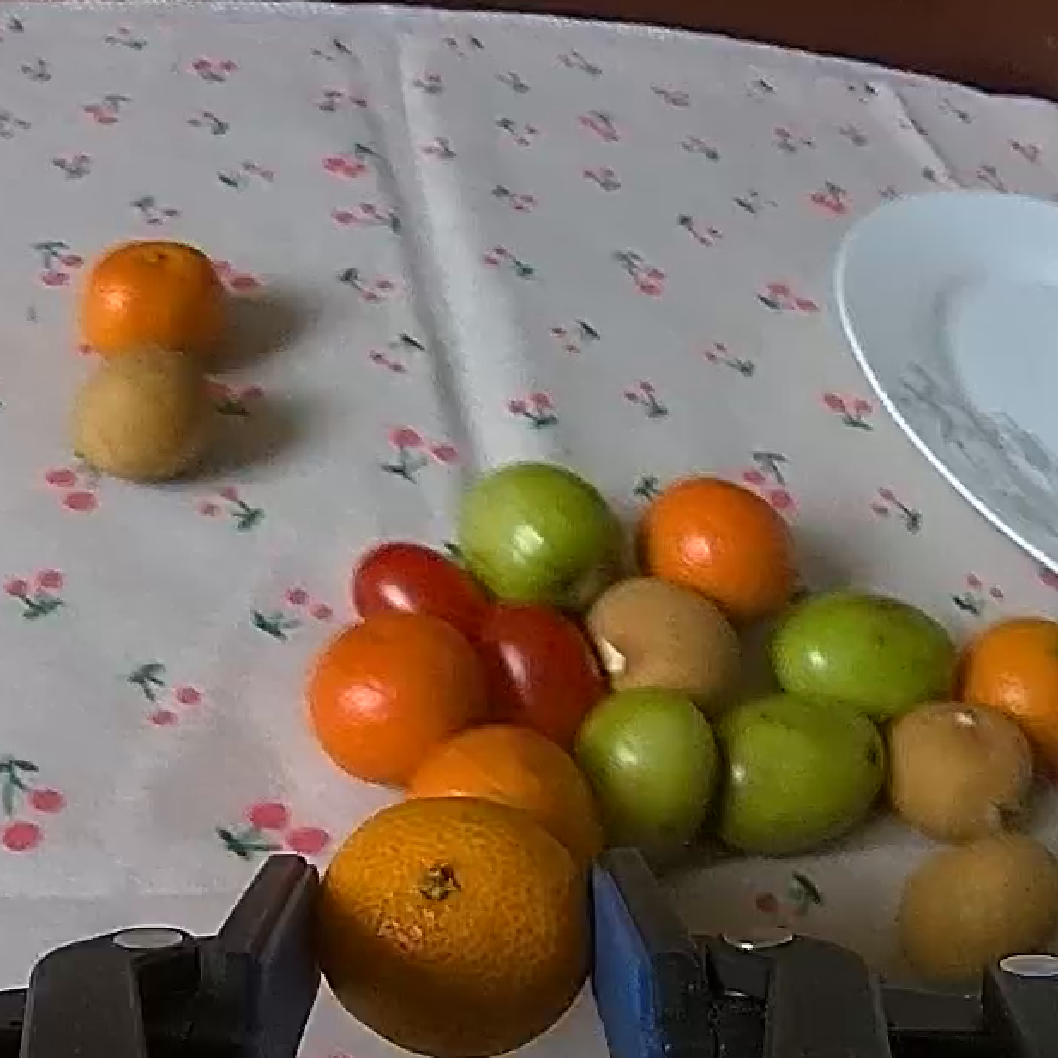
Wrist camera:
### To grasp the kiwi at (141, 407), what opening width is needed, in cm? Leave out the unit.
2.7

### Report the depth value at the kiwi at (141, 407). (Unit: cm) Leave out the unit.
24.4

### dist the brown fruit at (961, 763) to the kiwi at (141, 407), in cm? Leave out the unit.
16.8

